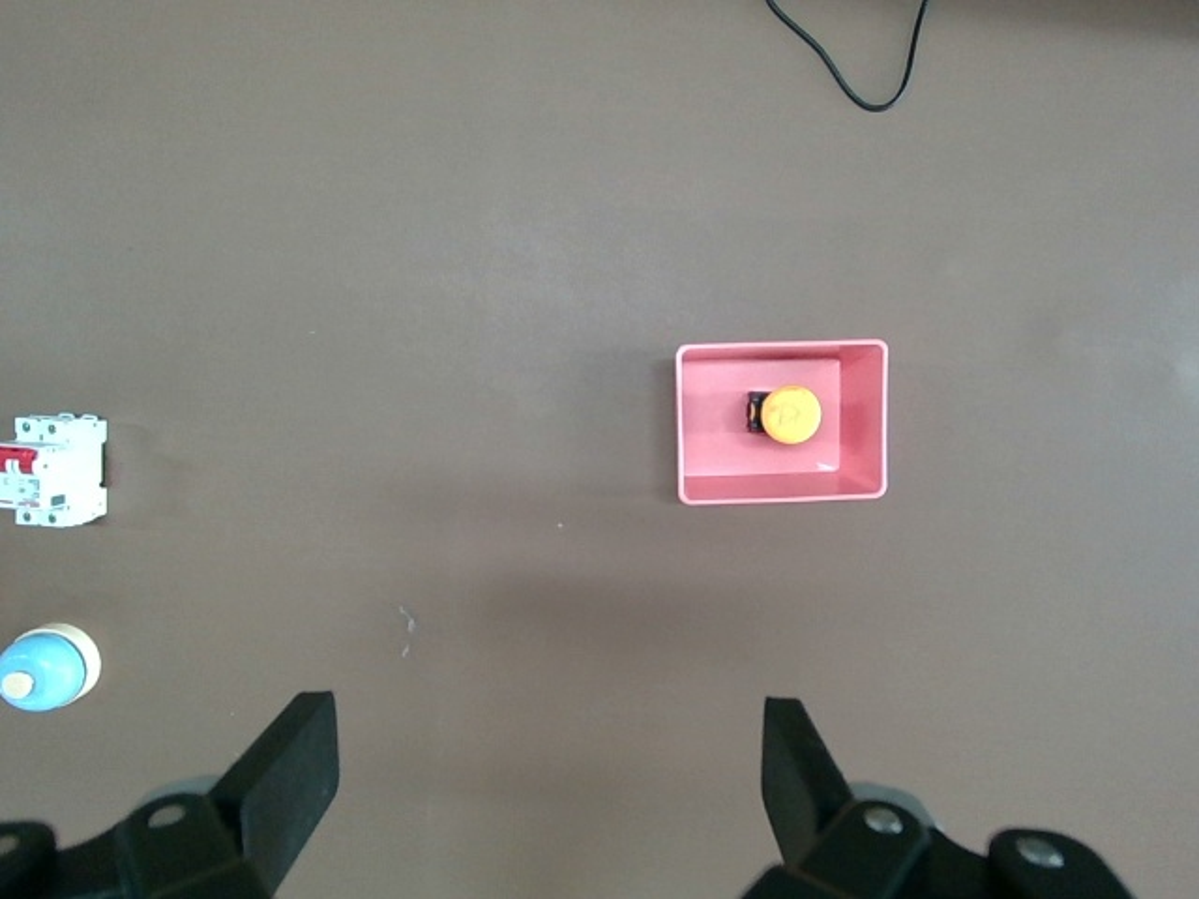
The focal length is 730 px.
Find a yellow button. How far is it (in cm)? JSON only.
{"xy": [793, 407], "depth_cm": 48.4}
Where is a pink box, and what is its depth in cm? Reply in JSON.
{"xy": [731, 467], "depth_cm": 56.8}
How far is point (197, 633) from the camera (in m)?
0.57
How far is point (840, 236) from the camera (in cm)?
55.2
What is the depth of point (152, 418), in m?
0.55
